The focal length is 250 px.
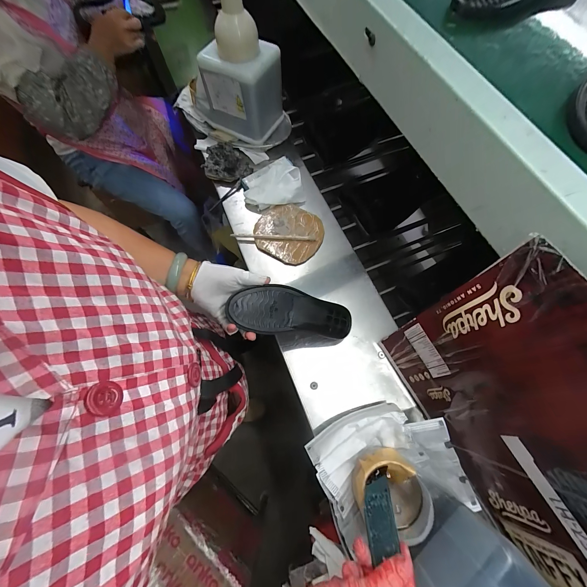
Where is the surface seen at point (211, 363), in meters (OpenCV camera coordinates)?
(-0.120, 0.103, 0.369)

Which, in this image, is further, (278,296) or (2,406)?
(278,296)

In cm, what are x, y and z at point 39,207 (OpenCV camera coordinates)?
(-19.2, -6.5, 19.0)

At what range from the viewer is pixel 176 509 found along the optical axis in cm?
58.3

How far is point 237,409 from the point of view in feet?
1.341

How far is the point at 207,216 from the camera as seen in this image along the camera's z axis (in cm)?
97.7

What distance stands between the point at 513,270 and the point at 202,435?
420mm

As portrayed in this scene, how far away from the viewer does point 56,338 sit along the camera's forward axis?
0.168 meters

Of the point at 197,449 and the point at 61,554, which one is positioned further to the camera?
the point at 197,449

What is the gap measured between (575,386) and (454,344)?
114 mm

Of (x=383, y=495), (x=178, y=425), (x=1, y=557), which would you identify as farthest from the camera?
(x=383, y=495)

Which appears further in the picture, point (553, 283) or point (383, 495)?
point (383, 495)

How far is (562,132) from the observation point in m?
0.262

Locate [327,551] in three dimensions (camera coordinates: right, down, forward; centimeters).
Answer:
(5.1, 38.6, 37.7)

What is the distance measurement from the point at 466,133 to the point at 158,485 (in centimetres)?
43.7

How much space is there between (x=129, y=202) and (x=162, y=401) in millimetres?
1004

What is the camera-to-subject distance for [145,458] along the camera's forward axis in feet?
0.613

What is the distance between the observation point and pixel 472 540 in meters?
0.279

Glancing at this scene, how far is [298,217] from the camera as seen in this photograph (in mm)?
607

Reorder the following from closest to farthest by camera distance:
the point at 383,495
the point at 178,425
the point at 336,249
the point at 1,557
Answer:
the point at 1,557, the point at 178,425, the point at 383,495, the point at 336,249

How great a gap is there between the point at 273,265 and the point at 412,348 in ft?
1.069

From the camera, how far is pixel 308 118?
2.645ft

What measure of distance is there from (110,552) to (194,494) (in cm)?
60.3
